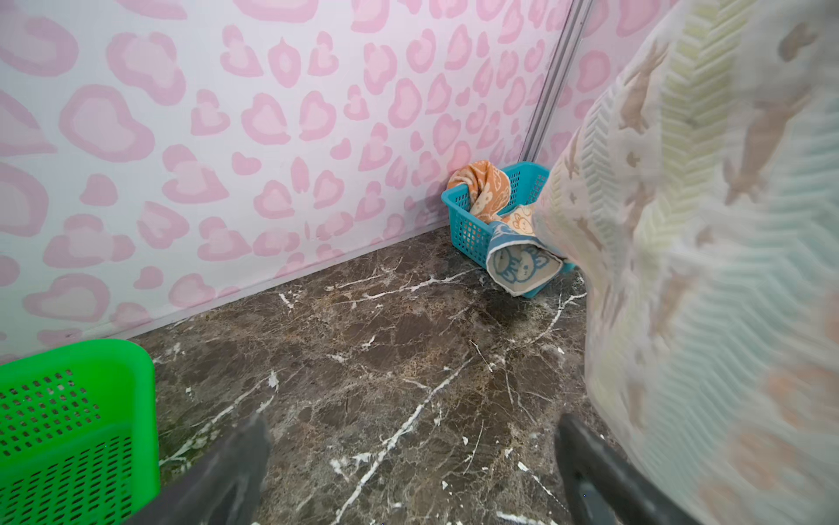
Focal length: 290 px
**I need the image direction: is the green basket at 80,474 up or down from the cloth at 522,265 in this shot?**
Down

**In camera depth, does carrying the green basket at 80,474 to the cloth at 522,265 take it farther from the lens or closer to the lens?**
Farther

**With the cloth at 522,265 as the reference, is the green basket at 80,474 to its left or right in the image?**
Left

